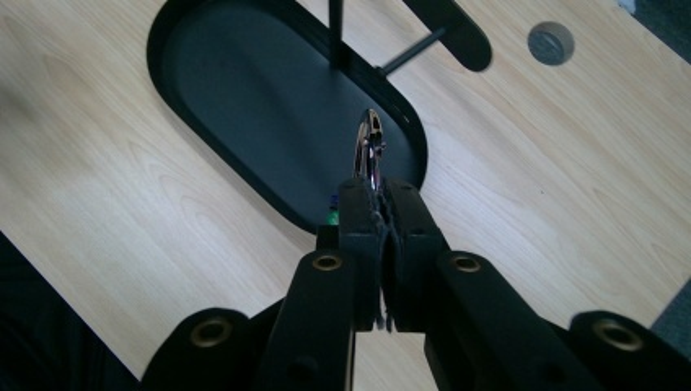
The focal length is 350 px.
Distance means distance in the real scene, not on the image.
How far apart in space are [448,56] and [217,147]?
24.8 cm

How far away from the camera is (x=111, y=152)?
0.342 m

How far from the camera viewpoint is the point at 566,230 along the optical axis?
1.117ft

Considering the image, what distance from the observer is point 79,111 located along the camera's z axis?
34.7cm

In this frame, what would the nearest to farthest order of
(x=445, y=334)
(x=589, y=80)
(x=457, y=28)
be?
(x=445, y=334)
(x=457, y=28)
(x=589, y=80)

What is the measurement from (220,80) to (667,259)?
0.469 metres

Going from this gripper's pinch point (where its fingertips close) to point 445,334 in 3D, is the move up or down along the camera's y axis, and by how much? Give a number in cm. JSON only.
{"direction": "down", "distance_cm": 1.8}

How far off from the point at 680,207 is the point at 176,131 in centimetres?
50.0

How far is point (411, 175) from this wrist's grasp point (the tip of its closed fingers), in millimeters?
238

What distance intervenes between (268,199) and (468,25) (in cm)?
23.1

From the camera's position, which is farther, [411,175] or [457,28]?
[411,175]

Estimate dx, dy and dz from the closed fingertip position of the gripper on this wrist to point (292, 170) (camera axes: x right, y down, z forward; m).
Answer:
(-0.059, -0.034, 0.230)

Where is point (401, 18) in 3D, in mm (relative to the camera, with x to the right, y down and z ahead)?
(60, -185, 367)

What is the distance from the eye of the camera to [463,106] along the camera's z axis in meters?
0.356

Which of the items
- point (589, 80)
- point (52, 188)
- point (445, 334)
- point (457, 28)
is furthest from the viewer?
point (589, 80)

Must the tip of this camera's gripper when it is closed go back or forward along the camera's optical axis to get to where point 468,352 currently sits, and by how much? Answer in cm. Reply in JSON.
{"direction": "back", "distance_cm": 5.4}

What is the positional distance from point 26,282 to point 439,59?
0.487 metres

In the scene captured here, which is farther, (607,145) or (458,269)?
(607,145)

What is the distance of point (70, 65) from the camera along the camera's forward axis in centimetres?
35.3

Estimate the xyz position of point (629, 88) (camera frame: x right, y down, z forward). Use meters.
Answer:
(0.294, -0.111, 0.361)

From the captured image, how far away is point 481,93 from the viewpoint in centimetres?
35.8

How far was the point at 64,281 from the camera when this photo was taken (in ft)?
1.066

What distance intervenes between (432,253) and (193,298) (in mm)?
303

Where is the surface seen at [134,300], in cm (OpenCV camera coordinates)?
(-19.3, 9.6, 32.3)

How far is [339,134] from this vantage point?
0.347m

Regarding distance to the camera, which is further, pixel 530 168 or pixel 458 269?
pixel 530 168

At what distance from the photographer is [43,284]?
1.213 ft
